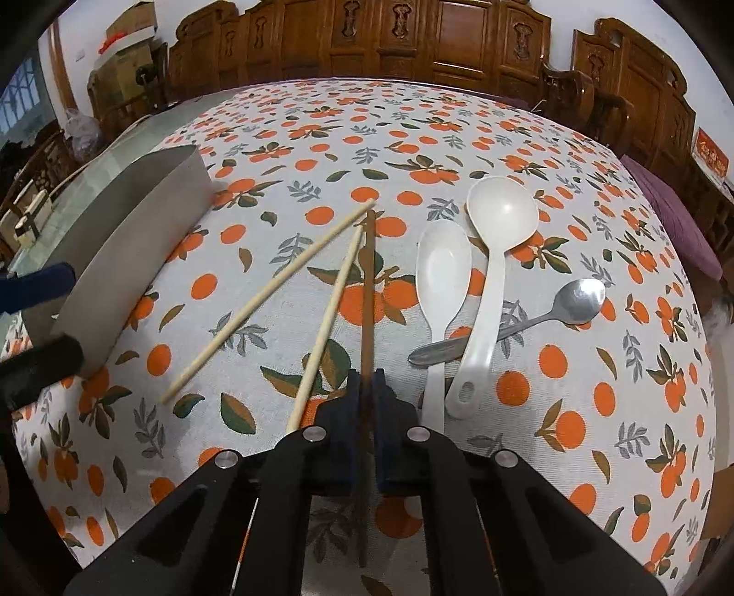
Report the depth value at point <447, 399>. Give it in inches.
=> 4.8 inches
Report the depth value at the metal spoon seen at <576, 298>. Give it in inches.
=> 5.3 inches
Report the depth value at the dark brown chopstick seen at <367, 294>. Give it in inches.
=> 6.2 inches
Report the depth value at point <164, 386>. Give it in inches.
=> 5.0 inches
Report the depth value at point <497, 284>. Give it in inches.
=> 5.3 inches
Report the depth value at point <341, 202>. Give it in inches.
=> 8.0 inches
